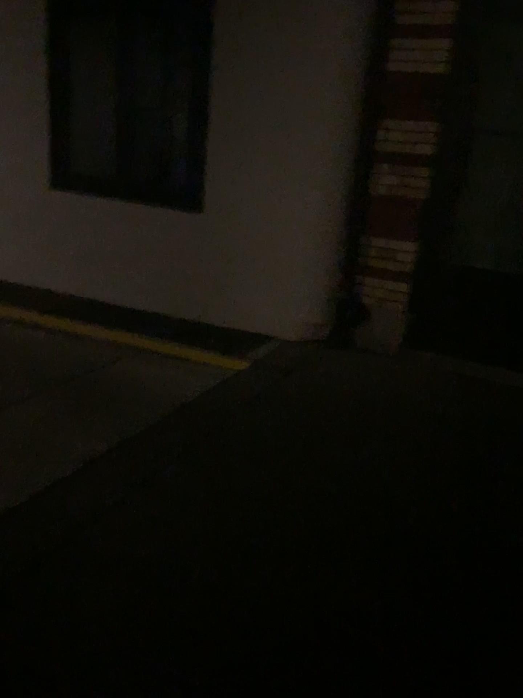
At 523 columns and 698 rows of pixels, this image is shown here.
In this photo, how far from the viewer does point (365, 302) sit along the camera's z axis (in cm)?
424

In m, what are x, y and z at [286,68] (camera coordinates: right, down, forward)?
(0.17, -1.83, 3.91)

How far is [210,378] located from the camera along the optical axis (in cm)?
357

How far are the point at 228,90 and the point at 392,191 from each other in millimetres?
1363

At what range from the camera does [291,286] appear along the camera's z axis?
4.31m

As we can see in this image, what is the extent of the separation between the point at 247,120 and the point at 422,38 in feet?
4.08

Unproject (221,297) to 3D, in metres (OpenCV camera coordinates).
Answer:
(-0.31, -0.35, 4.61)

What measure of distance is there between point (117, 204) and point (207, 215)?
2.75 ft

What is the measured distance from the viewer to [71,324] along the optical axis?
4461 mm

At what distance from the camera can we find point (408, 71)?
3725mm

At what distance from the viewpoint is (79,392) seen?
3.27 meters

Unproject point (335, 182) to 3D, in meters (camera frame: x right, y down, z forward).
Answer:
(0.51, -1.08, 3.98)

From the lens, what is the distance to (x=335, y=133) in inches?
153

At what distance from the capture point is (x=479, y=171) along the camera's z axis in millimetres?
3939

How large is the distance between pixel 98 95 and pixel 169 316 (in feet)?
6.00

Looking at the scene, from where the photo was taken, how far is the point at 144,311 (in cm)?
486
